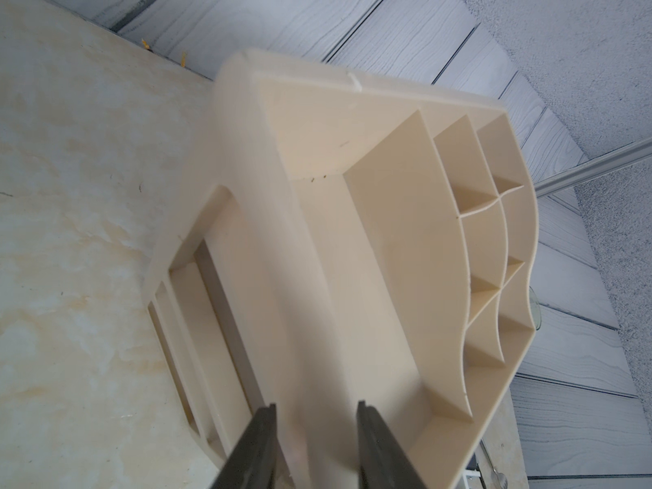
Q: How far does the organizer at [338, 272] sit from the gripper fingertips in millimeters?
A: 66
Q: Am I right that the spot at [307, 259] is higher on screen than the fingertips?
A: yes
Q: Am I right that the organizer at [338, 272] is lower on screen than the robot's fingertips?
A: no
